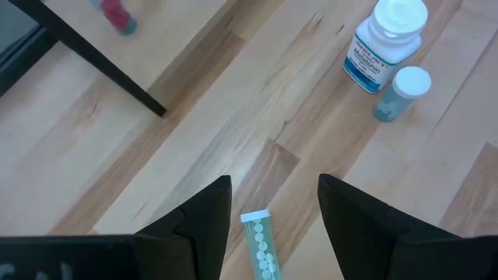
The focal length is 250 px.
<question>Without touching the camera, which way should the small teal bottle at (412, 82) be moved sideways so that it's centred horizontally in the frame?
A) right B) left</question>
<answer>B</answer>
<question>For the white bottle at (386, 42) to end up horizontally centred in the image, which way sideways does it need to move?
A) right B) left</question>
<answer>B</answer>
